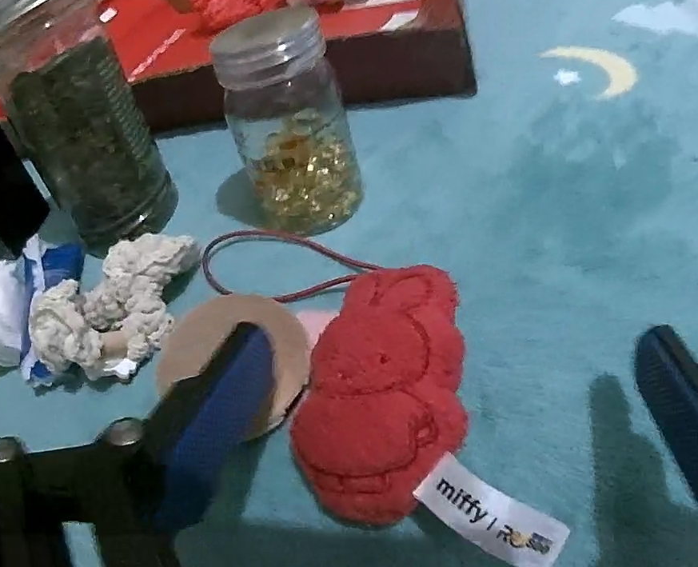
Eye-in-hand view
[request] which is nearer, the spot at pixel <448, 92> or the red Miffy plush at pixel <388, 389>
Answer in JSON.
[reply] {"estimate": "red Miffy plush at pixel <388, 389>"}
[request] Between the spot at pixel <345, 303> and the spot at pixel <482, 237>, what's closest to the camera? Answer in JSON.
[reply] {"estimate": "spot at pixel <345, 303>"}
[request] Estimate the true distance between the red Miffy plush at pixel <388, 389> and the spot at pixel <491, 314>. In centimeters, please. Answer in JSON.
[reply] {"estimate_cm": 5.4}
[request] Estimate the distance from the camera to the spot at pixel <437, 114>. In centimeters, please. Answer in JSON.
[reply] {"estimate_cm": 22.8}
